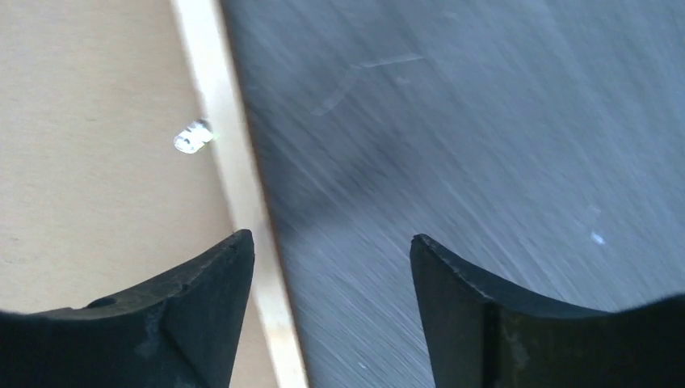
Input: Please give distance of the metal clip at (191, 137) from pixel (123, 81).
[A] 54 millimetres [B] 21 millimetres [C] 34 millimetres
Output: C
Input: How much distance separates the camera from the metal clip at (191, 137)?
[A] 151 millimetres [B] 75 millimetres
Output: A
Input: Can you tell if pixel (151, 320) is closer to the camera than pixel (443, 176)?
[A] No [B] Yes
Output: B
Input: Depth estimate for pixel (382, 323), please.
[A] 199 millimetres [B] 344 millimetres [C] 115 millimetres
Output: A
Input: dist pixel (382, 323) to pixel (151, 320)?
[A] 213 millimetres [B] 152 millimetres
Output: B
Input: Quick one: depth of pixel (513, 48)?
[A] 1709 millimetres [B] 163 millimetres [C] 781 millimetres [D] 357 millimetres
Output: B
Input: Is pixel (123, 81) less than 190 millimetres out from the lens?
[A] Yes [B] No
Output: A
